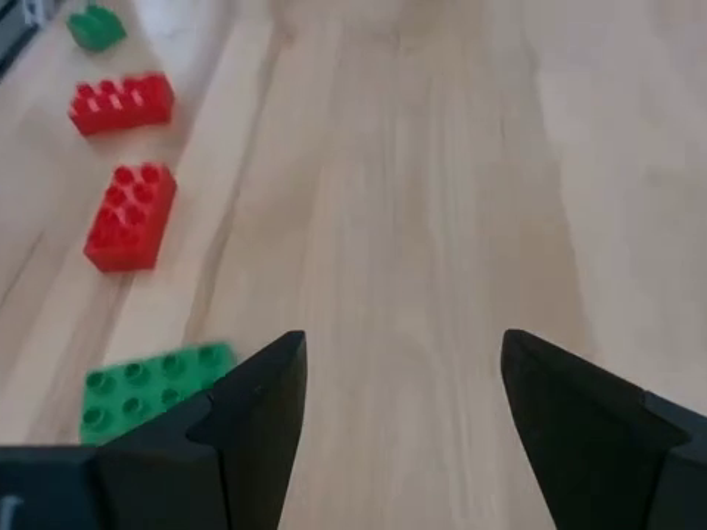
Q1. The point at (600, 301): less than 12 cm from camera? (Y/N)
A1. N.

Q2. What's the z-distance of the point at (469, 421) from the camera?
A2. 19.9 cm.

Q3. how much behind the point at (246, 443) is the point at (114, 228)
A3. 18.9 cm.

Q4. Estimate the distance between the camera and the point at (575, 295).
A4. 22.9 cm.

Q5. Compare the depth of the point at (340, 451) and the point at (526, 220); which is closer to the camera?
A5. The point at (340, 451).

